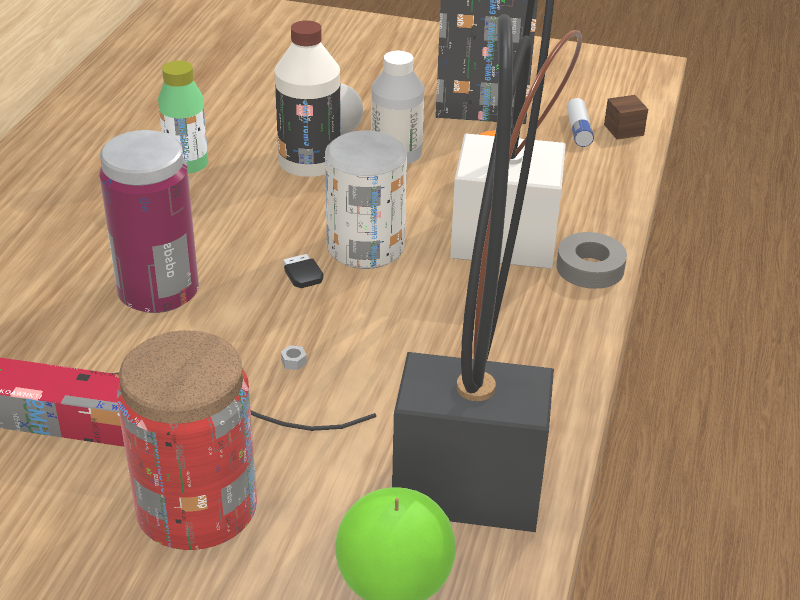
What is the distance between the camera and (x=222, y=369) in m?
0.844

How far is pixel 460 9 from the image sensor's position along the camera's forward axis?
1309 millimetres

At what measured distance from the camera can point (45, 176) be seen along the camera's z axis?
4.207ft

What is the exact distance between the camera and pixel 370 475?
962 millimetres

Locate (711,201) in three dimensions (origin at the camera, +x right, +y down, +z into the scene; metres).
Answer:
(0.672, -0.212, 2.699)

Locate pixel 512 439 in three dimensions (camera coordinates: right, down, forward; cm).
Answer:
(7.8, 9.6, 86.4)

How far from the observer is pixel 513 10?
4.278ft

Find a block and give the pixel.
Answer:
[626, 117]

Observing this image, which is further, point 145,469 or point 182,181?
point 182,181

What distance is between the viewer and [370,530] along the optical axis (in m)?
0.825

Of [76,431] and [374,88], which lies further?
[374,88]

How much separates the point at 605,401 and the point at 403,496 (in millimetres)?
256

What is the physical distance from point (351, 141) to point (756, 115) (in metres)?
2.085

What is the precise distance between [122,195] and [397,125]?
1.155ft

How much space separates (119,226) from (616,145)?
56.8 centimetres

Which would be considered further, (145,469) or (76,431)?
(76,431)

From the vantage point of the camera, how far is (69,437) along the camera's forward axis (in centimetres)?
98.4

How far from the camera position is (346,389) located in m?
1.038

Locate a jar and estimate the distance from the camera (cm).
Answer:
[188, 439], 82.6 cm
